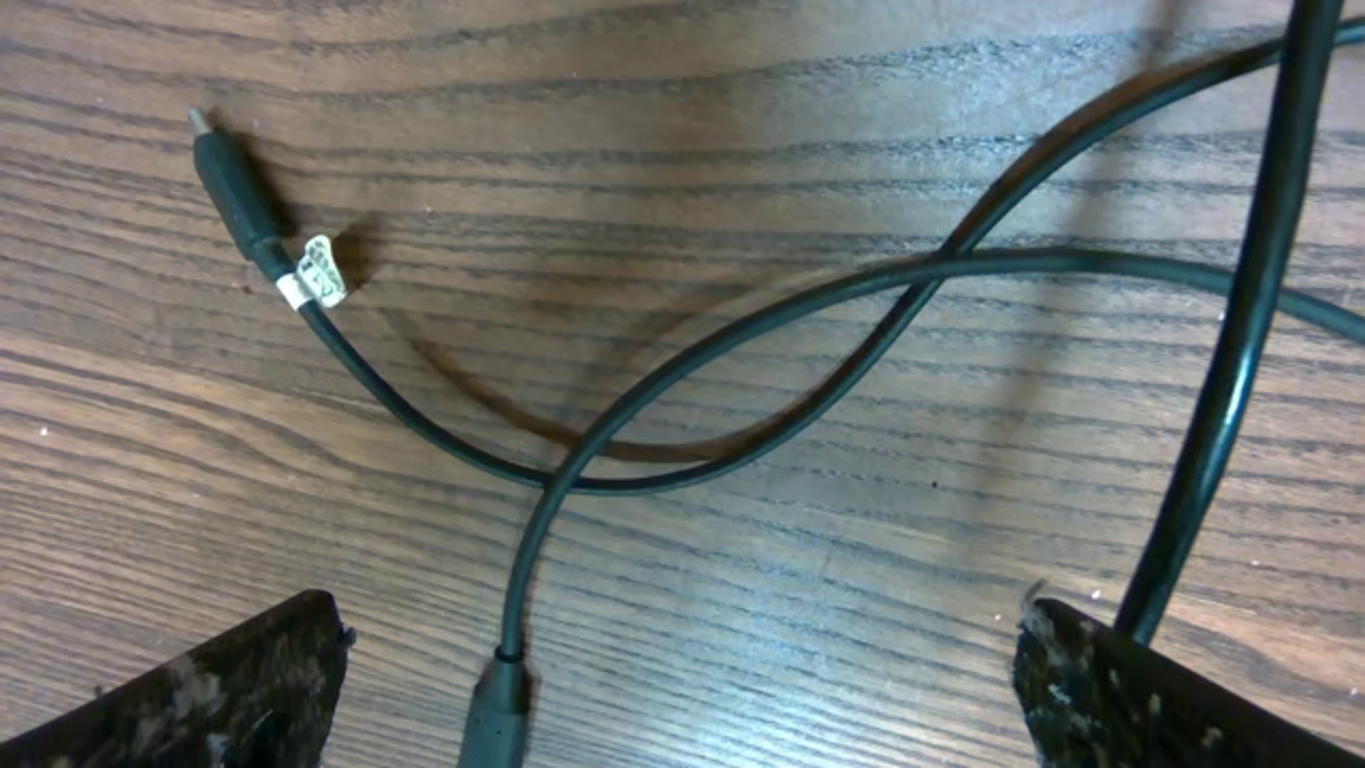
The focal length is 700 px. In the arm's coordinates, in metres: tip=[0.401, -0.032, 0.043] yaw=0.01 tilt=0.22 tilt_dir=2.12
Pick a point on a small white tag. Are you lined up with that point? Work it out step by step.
Small white tag: at (320, 274)
Going straight down, the gripper lands at: (706, 490)
Offset right in the image: about -0.070 m
Offset up in the image: about 0.043 m
Image right, in the arm's axes = (cos(yaw), sin(yaw)) = (cos(0.01), sin(0.01)) = (1.000, 0.010)
Image up, in the arm's axes = (-sin(yaw), cos(yaw)) = (-0.010, 1.000)
Move = offset right * image right + offset up * image up = -0.070 * (1.000, 0.010) + 0.043 * (-0.010, 1.000) = (-0.070, 0.042) m
New position = tip + move = (0.401, -0.032) + (-0.070, 0.042) = (0.331, 0.010) m
Distance to move = sqrt((-0.070)^2 + 0.042^2) = 0.082 m
Lined up (within 0.02 m)? 0.082 >= 0.02, so no
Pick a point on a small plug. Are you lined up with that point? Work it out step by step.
Small plug: at (500, 702)
Going straight down, the gripper lands at: (706, 490)
Offset right in the image: about -0.046 m
Offset up in the image: about -0.055 m
Image right, in the arm's axes = (cos(yaw), sin(yaw)) = (cos(0.01), sin(0.01)) = (1.000, 0.010)
Image up, in the arm's axes = (-sin(yaw), cos(yaw)) = (-0.010, 1.000)
Move = offset right * image right + offset up * image up = -0.046 * (1.000, 0.010) + (-0.055) * (-0.010, 1.000) = (-0.045, -0.055) m
New position = tip + move = (0.401, -0.032) + (-0.045, -0.055) = (0.356, -0.087) m
Distance to move = sqrt((-0.045)^2 + (-0.055)^2) = 0.071 m
Lined up (within 0.02 m)? 0.071 >= 0.02, so no
